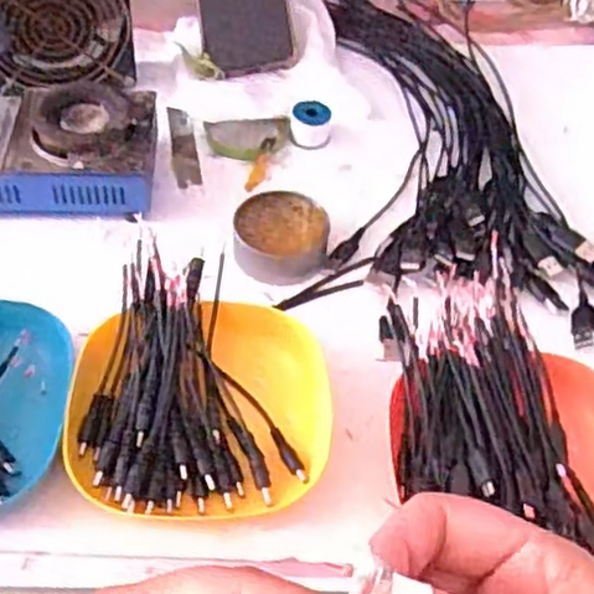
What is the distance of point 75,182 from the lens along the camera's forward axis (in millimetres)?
544

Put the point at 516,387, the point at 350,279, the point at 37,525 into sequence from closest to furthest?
the point at 37,525 → the point at 516,387 → the point at 350,279

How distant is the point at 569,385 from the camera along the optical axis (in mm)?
477

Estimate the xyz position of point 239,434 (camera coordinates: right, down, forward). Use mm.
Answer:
(-31, 75, 447)

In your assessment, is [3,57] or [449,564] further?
[3,57]

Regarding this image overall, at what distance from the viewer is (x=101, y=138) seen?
55.1 centimetres

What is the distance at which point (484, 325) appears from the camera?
1.545 ft

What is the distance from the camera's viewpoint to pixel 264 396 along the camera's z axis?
0.463m

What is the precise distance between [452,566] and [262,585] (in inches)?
2.29

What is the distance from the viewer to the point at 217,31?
2.467 ft

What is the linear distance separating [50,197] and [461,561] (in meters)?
0.400

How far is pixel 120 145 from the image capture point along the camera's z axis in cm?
55.5

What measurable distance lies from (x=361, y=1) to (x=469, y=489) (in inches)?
20.26

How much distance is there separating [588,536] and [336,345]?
0.179 meters

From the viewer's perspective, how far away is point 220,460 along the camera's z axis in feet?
1.428

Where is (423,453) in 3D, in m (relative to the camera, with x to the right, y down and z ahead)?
(0.066, 0.082, 0.429)

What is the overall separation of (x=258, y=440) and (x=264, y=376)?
4.0cm

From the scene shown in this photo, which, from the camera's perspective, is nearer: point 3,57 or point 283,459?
point 283,459

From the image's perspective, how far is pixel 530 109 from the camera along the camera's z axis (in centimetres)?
67.9

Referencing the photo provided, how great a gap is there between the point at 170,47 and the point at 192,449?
0.401 metres

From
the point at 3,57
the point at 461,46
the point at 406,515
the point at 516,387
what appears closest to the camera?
the point at 406,515

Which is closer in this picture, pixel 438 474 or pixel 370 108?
pixel 438 474

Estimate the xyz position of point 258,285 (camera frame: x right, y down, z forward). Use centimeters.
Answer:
(-2.5, -0.7, 53.4)
